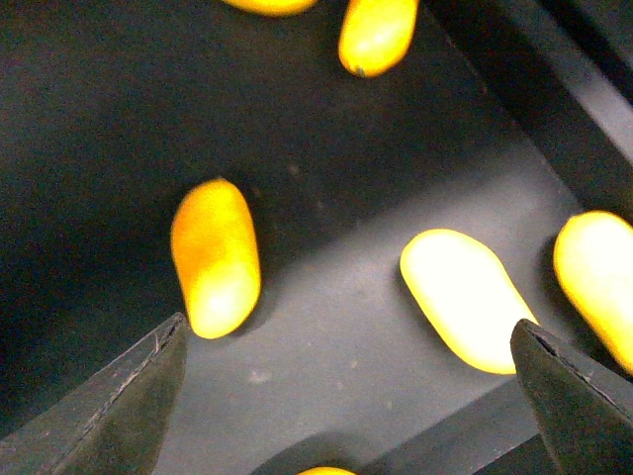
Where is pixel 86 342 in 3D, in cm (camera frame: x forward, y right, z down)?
(31.3, -18.4, 8.1)

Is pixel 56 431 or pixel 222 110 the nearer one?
pixel 56 431

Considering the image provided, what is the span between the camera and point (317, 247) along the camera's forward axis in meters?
0.33

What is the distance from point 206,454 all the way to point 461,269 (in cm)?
22.8

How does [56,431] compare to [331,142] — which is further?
[331,142]

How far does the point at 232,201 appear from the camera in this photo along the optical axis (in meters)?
0.30

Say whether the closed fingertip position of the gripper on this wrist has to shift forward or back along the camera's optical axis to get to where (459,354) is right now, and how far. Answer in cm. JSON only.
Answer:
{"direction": "forward", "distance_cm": 17.0}

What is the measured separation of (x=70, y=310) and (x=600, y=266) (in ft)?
1.32

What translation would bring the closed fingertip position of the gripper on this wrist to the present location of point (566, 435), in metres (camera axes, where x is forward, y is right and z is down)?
(-0.019, 0.045, 0.018)

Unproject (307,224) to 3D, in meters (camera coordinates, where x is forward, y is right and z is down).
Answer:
(0.331, -0.008, -0.015)

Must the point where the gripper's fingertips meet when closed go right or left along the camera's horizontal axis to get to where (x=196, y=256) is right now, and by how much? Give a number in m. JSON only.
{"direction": "left", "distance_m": 0.096}

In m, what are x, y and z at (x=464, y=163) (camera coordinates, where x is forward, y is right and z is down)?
(0.340, 0.128, -0.068)

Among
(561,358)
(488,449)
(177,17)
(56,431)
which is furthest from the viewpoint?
(177,17)

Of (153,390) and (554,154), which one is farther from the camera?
(554,154)

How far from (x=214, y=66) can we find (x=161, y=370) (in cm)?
35.4

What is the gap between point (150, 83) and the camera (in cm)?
37.0

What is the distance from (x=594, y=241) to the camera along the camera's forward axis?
0.28m

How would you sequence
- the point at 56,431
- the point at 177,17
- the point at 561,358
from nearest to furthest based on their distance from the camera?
the point at 56,431 → the point at 561,358 → the point at 177,17

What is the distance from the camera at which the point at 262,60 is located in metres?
0.37

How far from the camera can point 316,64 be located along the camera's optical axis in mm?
370

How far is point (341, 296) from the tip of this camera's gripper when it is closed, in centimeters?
21.7

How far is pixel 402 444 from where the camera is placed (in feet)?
0.94

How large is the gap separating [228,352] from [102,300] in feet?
0.38

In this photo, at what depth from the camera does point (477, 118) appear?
35.1 centimetres

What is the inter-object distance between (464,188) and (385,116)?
9.5 centimetres

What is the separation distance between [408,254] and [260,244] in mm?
120

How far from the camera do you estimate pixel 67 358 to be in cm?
31.0
